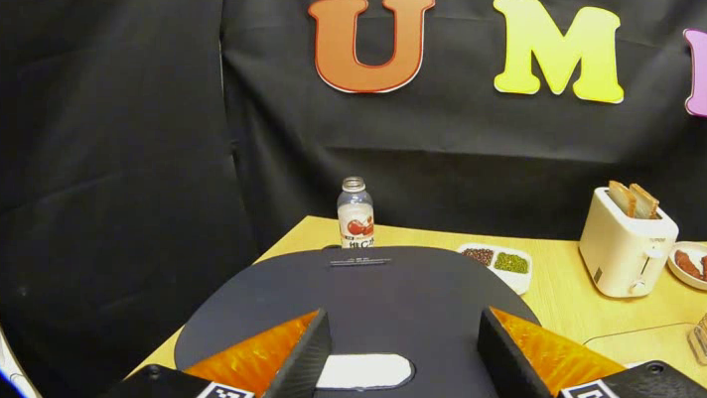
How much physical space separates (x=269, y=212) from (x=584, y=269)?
0.862 m

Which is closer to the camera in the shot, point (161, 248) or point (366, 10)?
point (366, 10)

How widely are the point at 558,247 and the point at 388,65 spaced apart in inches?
24.67

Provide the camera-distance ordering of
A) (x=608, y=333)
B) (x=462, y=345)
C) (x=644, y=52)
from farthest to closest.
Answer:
1. (x=644, y=52)
2. (x=608, y=333)
3. (x=462, y=345)

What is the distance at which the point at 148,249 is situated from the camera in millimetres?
707

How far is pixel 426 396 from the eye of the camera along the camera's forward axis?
4.25 inches

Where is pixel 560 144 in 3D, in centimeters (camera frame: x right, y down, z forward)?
(49.7, -15.1, 64.0)

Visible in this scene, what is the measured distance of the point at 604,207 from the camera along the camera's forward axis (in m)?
0.437

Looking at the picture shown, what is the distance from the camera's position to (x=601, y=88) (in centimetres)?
55.3

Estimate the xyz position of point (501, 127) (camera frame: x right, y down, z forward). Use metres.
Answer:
(0.350, -0.196, 0.680)

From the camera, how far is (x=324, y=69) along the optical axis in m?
0.744

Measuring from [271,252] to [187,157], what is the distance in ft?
1.238

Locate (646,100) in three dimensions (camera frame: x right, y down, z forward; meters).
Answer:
(0.724, -0.284, 0.502)

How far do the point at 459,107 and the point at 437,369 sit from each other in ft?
2.294

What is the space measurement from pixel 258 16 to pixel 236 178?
20.65 inches

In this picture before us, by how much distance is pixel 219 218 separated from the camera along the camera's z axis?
34.22 inches

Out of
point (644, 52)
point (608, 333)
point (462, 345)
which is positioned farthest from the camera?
point (644, 52)

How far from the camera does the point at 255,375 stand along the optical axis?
92 mm

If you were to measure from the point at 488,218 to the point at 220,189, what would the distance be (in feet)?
2.440

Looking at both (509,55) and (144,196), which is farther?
(144,196)

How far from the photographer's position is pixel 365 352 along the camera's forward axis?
0.144 meters

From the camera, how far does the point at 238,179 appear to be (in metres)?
0.899

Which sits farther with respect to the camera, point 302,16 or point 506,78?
point 302,16
